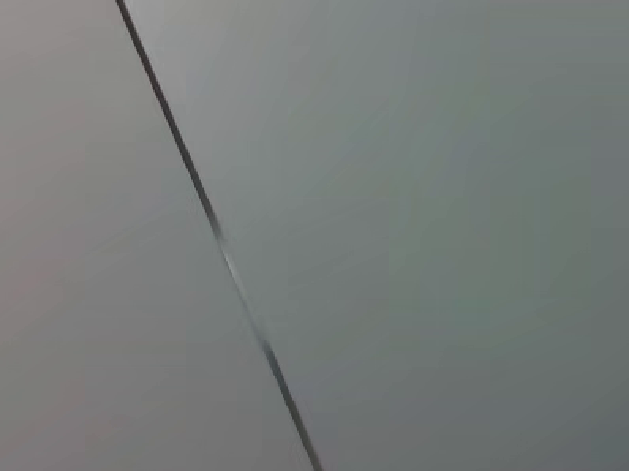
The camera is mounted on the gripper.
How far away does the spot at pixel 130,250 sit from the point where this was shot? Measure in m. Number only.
0.506
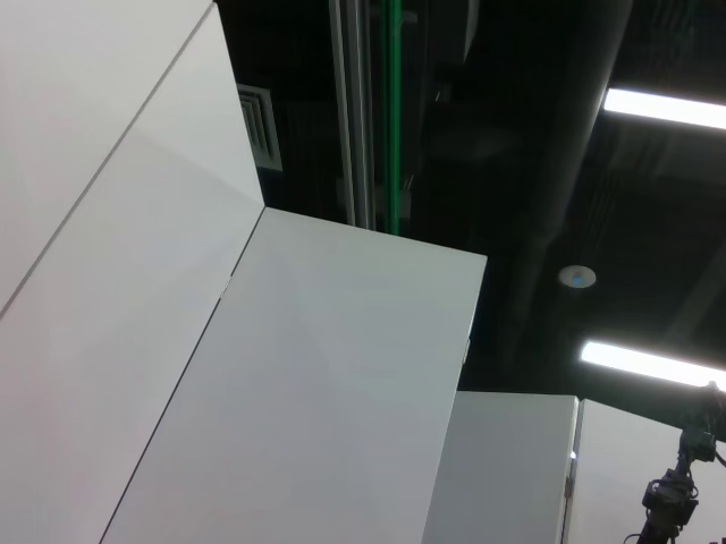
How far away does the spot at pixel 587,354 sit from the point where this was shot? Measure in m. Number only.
3.915
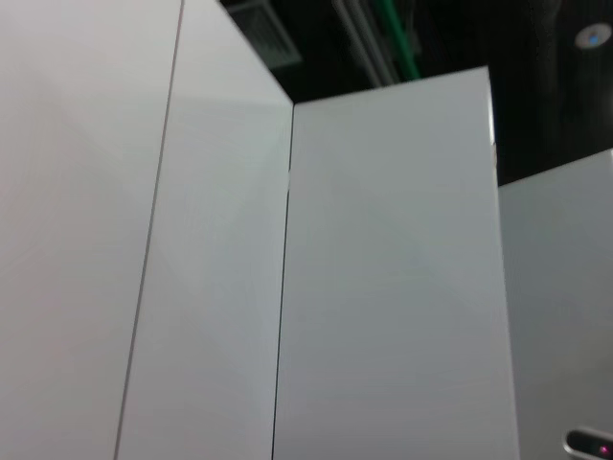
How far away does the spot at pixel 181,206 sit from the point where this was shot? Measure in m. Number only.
0.775
